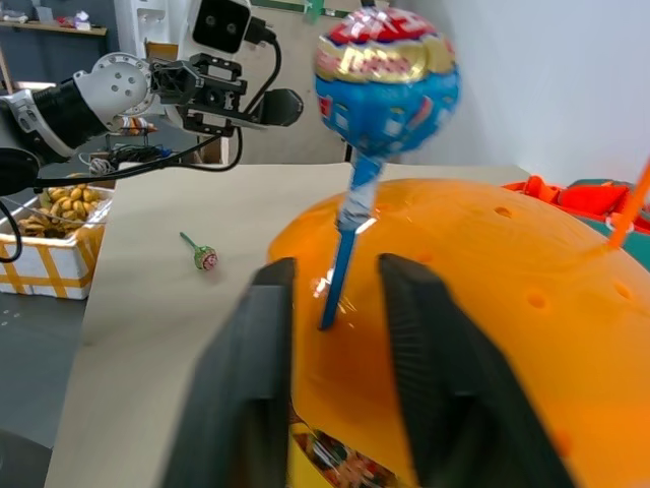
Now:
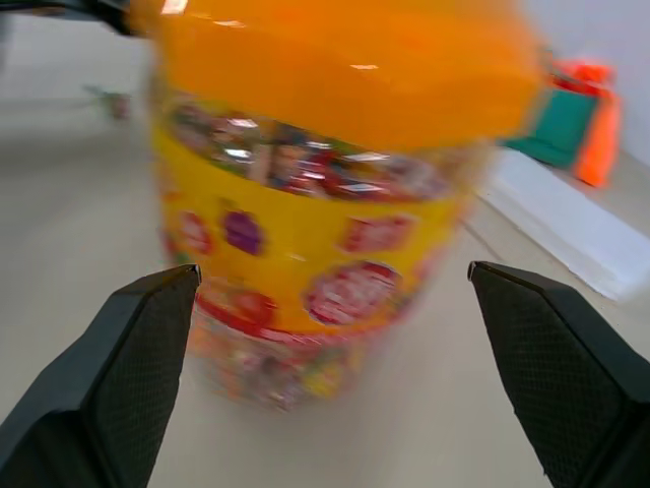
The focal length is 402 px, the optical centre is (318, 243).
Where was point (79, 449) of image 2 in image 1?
on the gripper
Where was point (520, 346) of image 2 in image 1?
on the gripper
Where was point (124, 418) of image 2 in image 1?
on the gripper
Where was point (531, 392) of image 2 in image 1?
on the gripper
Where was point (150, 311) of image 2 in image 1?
on the gripper
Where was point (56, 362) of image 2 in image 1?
on the gripper
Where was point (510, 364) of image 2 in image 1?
on the gripper
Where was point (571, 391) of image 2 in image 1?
on the gripper
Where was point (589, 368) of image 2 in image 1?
on the gripper
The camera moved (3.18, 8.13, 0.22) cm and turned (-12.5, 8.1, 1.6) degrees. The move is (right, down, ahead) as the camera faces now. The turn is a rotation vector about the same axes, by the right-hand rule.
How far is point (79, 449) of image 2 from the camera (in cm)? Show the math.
Same point in image 1: it moves with the camera, so can't triangulate
Depth ≈ 5.7 cm
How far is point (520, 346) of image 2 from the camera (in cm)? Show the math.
Same point in image 1: it moves with the camera, so can't triangulate
Depth ≈ 8.0 cm
